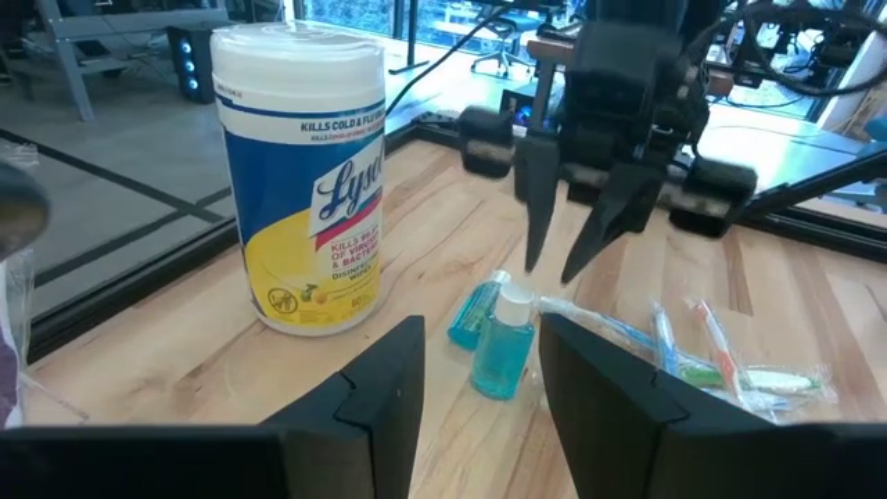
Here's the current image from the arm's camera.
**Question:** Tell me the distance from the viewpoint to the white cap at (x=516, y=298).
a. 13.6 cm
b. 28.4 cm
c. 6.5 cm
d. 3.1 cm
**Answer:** b. 28.4 cm

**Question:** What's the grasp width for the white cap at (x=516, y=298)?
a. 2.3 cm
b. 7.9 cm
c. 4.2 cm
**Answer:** a. 2.3 cm

